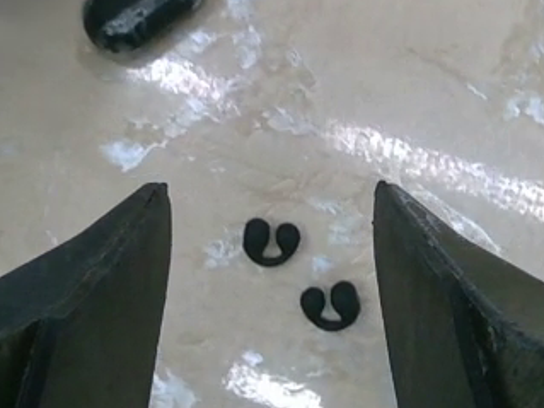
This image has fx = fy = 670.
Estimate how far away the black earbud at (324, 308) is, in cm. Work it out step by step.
True size ≈ 2.7 cm
Edge pixels: (304, 313), (359, 301)
Size in the image = sqrt((359 - 304)^2 + (313 - 301)^2) = 56 px
Distance from the camera = focal length * true size / size in the image = 670 * 2.7 / 56 = 32.3 cm
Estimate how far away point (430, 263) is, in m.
0.10
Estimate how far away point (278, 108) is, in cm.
33.5
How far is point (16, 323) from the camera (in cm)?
7.3
